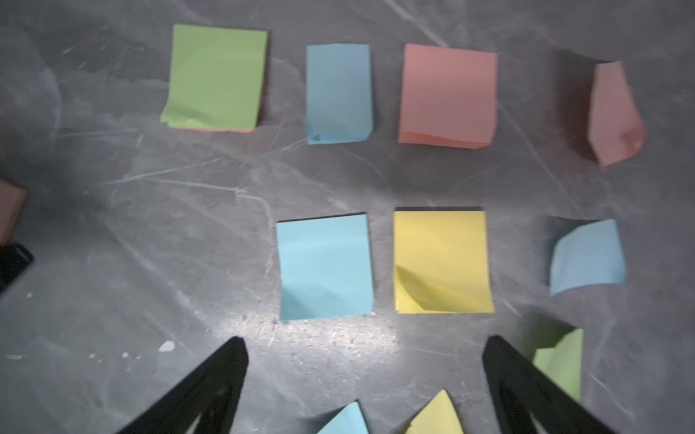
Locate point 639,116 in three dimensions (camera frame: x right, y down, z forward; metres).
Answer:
(0.243, -0.076, 0.210)

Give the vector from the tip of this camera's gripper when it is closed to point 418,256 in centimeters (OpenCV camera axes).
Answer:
(5.0, -1.6, 11.1)

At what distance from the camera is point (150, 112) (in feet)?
0.668

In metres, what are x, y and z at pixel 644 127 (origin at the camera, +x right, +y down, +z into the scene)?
(0.248, -0.068, 0.211)

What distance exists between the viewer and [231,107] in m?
0.196

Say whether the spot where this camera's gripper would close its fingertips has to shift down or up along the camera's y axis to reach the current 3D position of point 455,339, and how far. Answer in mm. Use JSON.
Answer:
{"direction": "down", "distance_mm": 55}

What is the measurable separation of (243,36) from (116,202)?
0.168m

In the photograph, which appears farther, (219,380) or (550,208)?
(550,208)

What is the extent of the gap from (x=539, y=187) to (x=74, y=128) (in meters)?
0.397

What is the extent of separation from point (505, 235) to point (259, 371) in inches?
9.52

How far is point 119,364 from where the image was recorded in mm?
211

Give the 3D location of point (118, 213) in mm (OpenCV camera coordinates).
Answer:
(-204, 2, 206)

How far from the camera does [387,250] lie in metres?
0.211

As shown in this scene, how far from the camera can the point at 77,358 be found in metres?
0.210

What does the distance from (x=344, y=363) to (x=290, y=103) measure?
0.703 ft

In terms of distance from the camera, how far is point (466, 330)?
0.707 feet

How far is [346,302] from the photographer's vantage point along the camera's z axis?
0.689 ft

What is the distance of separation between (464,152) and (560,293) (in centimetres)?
14.4

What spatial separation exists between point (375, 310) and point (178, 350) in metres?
0.175

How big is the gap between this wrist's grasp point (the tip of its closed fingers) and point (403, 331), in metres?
0.134

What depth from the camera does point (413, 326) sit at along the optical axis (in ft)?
0.704

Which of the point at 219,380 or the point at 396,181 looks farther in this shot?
the point at 396,181

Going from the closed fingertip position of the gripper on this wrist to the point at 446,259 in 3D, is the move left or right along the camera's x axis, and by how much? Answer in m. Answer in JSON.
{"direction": "right", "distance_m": 0.073}

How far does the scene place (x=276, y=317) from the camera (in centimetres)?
21.2
